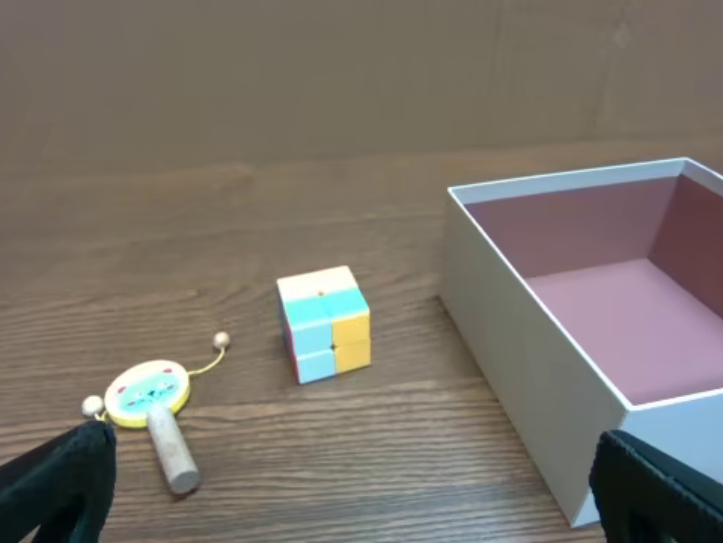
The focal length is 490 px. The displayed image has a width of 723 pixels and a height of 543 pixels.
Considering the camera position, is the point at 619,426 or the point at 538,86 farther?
the point at 538,86

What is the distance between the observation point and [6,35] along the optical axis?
0.489 meters

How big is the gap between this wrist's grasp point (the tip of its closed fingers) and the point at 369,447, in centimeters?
19.0

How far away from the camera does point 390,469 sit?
26.2 centimetres

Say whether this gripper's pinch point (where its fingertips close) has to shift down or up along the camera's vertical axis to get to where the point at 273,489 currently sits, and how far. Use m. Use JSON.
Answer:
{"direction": "down", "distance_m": 0.080}

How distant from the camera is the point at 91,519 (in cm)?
8.6

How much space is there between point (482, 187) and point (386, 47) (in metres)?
0.280

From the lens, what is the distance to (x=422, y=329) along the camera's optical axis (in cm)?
35.0

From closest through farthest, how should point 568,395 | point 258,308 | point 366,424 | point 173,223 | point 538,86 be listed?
1. point 568,395
2. point 366,424
3. point 258,308
4. point 173,223
5. point 538,86

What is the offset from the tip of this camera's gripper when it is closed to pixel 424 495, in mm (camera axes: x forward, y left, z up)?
(155, -33, -81)

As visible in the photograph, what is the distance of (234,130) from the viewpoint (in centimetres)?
56.9

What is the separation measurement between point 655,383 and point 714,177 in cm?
15.2

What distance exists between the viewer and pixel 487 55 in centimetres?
55.1

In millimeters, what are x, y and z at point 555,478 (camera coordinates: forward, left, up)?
(246, -98, -105)

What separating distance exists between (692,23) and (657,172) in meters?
0.326

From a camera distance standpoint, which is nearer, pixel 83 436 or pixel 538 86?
pixel 83 436

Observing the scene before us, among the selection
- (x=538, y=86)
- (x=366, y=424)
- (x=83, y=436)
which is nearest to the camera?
(x=83, y=436)

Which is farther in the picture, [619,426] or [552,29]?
[552,29]

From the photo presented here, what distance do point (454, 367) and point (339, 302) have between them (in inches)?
3.47

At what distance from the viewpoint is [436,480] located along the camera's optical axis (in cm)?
25.6

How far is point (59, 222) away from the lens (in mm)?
489

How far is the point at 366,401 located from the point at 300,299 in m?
0.075

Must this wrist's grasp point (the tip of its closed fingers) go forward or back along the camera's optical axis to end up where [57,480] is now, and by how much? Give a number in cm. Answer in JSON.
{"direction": "back", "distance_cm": 1.9}

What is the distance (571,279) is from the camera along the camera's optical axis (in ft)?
1.283

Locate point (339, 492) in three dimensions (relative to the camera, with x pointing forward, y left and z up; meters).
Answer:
(0.253, 0.011, -0.114)

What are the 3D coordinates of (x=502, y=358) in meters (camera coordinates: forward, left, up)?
(0.285, -0.082, -0.050)

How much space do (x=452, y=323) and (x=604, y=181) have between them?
0.154m
